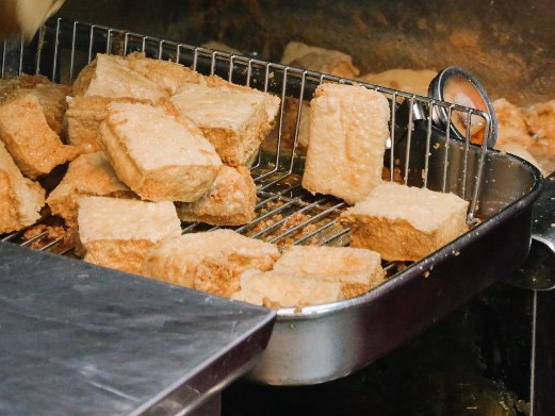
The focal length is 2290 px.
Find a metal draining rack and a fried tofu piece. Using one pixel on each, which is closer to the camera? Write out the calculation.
Metal draining rack: at (80, 48), depth: about 142.3 cm
Fried tofu piece: at (209, 260), depth: about 115.5 cm
Depths: 115.5 < 142.3
Closer to the camera: fried tofu piece
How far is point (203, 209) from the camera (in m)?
1.231
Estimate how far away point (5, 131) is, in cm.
126.6
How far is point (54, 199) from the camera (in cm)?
124.5
